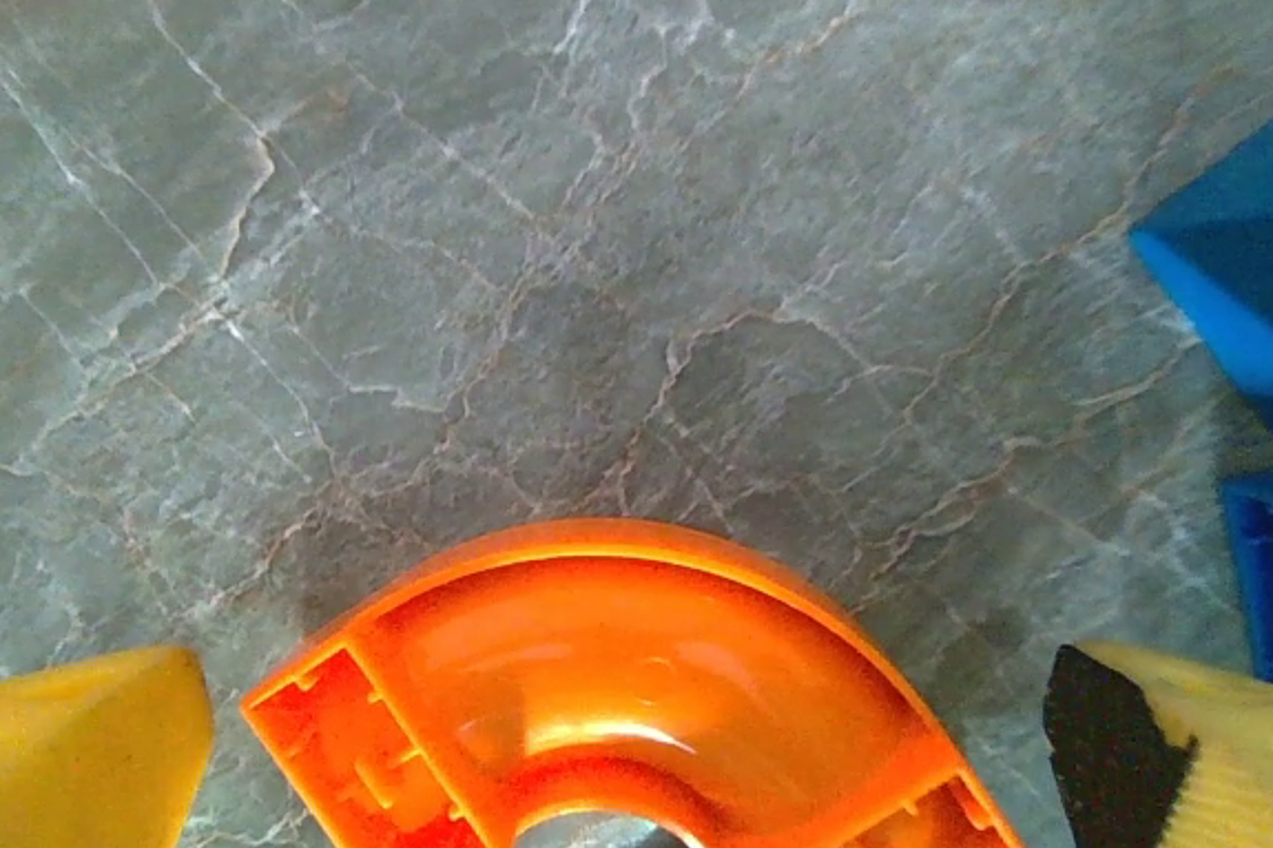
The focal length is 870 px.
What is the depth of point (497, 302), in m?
0.111
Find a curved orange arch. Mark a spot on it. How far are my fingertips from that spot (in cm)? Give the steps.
Where the fingertips would meet: at (613, 689), depth ≈ 9.4 cm
Curved orange arch: at (645, 669), depth ≈ 10.0 cm
Ahead = object depth - fingertip depth = 10.0 - 9.4 = 0.6 cm
Right of the fingertips ≈ 0.4 cm
Down from the fingertips ≈ 0.0 cm
Total distance = √(ahead² + right² + down²) = √(0.6² + 0.4² + 0.0²) = 0.7 cm
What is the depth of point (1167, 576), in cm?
11.0
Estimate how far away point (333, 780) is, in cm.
9.9
